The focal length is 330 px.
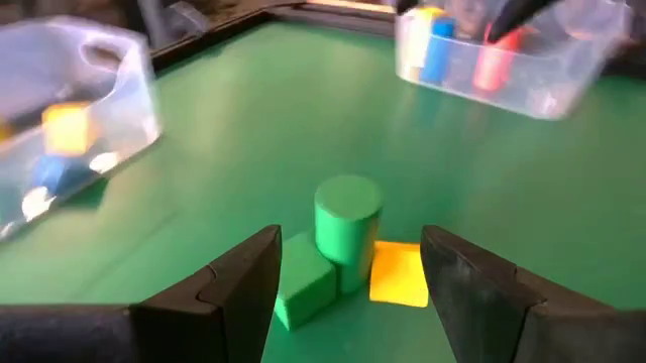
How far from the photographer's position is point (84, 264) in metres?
0.195

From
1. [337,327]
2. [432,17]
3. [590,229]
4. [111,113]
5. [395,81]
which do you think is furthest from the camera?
[395,81]

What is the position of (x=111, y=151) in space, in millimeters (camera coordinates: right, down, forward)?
(-169, -26, 256)

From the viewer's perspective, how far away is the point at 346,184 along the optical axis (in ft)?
0.513

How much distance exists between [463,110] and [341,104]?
0.123 meters

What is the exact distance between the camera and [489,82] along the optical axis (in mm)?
318

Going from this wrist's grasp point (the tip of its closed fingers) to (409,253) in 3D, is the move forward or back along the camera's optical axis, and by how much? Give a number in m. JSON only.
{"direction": "forward", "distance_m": 0.066}

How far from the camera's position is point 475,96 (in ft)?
1.098

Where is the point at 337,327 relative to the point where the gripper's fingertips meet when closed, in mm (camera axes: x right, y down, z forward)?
(-4, 54, 57)

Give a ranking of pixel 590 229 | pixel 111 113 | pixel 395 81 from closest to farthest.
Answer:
pixel 590 229
pixel 111 113
pixel 395 81

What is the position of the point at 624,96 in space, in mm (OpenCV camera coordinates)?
(321, -95, 348)

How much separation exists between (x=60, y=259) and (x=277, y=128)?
0.615 feet

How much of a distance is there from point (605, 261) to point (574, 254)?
0.052 feet

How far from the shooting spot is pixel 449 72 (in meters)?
0.333

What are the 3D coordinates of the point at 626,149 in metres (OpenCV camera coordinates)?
(0.257, -0.030, 0.276)

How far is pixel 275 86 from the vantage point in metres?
0.372

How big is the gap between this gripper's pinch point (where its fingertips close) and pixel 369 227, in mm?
41

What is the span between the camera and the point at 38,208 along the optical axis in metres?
0.223

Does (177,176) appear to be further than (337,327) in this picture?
Yes

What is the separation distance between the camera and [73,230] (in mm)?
215

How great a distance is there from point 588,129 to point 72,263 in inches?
16.68

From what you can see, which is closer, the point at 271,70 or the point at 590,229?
the point at 590,229

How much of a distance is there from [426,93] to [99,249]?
0.326 meters

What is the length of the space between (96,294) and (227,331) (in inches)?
6.50

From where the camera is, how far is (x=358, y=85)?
1.221ft

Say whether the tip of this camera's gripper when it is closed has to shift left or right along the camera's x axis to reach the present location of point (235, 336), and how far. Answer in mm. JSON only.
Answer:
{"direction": "left", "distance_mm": 28}

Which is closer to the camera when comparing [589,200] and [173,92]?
[589,200]
